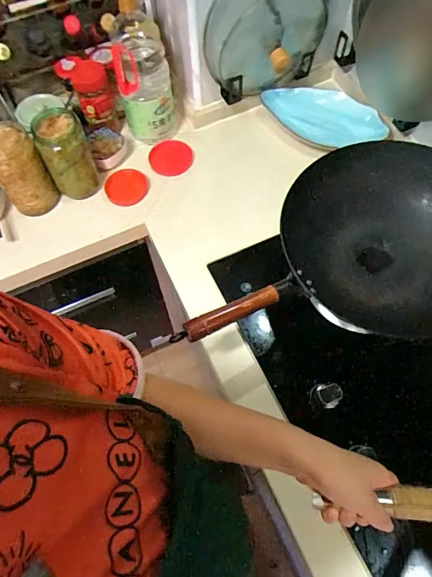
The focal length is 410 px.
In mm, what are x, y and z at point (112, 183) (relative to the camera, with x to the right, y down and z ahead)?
(-223, -225, 879)

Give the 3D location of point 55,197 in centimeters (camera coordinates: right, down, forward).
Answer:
(-34.1, -19.2, 86.2)

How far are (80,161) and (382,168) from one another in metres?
0.575

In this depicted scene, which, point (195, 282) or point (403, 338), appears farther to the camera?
point (195, 282)

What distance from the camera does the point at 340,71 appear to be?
3.361 ft

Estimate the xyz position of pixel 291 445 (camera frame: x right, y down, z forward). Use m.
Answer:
(0.078, 0.164, 0.424)

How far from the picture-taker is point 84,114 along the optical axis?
0.916 meters

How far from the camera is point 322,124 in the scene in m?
0.950

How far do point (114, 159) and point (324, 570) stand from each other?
0.856 m

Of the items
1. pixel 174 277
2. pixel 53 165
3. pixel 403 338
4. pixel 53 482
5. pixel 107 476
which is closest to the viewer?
pixel 53 482

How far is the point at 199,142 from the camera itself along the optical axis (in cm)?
98.6

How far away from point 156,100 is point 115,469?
30.67 inches

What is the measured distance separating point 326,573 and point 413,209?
601 millimetres

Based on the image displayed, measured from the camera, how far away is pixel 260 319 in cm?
74.0

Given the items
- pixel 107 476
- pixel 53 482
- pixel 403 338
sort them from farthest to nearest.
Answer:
pixel 403 338 → pixel 107 476 → pixel 53 482

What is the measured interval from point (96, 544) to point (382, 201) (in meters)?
0.694

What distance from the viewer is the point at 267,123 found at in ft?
3.213

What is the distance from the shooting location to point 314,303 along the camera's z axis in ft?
2.447

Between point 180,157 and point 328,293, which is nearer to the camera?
point 328,293

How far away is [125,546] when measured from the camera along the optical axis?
0.901ft

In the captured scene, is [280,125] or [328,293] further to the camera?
[280,125]

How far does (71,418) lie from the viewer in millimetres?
285
